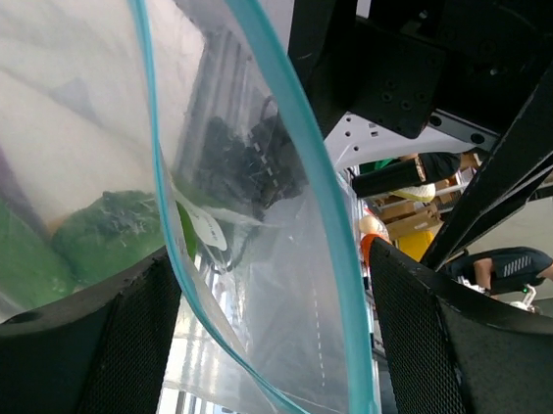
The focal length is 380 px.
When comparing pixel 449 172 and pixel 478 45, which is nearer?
pixel 478 45

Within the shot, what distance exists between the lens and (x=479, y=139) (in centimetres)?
16.5

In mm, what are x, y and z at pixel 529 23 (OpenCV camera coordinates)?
(82, -60, 121)

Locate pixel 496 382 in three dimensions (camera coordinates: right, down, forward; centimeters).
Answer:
(3.6, 2.9, 6.2)

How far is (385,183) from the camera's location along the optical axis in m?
0.972

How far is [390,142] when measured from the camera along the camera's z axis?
41.5 cm

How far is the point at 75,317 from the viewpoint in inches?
3.00

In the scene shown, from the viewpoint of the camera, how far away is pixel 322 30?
13.3 centimetres

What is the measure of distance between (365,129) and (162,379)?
1.157 feet

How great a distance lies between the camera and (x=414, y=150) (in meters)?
0.420

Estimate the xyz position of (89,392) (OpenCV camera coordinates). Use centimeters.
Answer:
(-3.7, 3.7, 7.5)

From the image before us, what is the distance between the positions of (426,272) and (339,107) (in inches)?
3.73

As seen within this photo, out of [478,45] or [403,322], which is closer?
[403,322]

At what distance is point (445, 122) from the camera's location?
0.169 m

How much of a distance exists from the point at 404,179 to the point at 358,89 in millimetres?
818

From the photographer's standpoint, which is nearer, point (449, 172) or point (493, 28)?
point (493, 28)

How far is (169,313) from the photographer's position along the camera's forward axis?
126 millimetres

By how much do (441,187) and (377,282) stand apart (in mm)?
4278

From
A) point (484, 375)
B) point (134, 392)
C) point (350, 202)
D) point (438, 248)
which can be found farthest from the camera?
point (350, 202)

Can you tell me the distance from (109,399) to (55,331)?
0.028m

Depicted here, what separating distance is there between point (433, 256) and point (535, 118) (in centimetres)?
5.1

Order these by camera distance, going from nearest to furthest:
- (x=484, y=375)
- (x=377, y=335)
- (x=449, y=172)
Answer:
(x=484, y=375), (x=377, y=335), (x=449, y=172)

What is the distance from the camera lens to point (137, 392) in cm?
10.0
